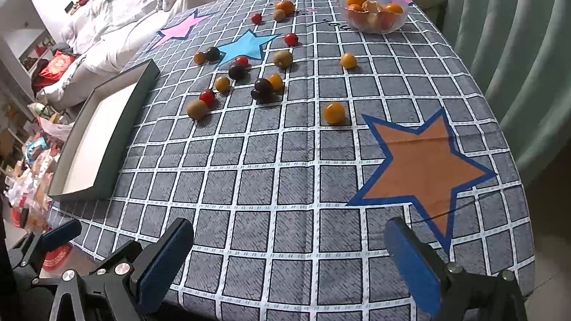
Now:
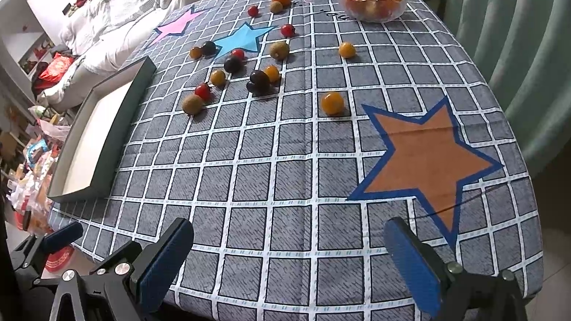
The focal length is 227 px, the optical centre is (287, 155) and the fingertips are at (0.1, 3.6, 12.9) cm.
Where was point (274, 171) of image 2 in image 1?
[277, 177]
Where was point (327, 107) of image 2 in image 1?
[328, 117]
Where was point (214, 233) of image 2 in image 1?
[218, 235]
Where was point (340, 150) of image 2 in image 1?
[340, 158]
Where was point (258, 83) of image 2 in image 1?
[262, 91]
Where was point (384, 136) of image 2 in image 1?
[383, 145]
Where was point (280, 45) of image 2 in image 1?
[284, 54]
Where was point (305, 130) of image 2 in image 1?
[308, 138]
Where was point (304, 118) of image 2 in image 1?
[307, 127]
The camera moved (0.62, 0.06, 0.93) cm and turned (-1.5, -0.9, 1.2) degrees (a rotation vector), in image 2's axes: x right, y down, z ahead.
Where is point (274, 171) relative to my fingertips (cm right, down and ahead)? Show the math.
Same point in image 1: (277, 177)
Lens distortion: small
With the camera's turn undone = (277, 177) rotated by (1.5, 0.9, -1.2) degrees = (281, 171)
Parallax in x = 281 - 274 = 7 px, too small to triangulate
Estimated depth: about 20.4 cm
Right of the camera = (x - centre x) * depth / focal length = (274 - 287) * 20.4 / 227 = -1.2 cm
Down from the camera = (y - centre y) * depth / focal length = (171 - 155) * 20.4 / 227 = 1.4 cm
From the fingertips = (right, down, depth) - fingertips = (-1.2, 1.4, 20.4) - (0.1, 3.6, 12.9) = (-1.3, -2.2, 7.5) cm
Between the fingers? no
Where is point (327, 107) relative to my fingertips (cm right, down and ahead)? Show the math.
Same point in image 1: (328, 117)
Lens distortion: small
With the camera's turn undone = (328, 117) rotated by (1.5, 0.9, -1.2) degrees = (331, 110)
Parallax in x = 331 - 327 = 4 px, too small to triangulate
Estimated depth: about 21.6 cm
Right of the camera = (x - centre x) * depth / focal length = (327 - 287) * 21.6 / 227 = 3.8 cm
Down from the camera = (y - centre y) * depth / focal length = (107 - 155) * 21.6 / 227 = -4.6 cm
From the fingertips = (right, down, depth) - fingertips = (3.8, -4.6, 21.6) - (0.1, 3.6, 12.9) = (3.7, -8.2, 8.7) cm
Between the fingers? no
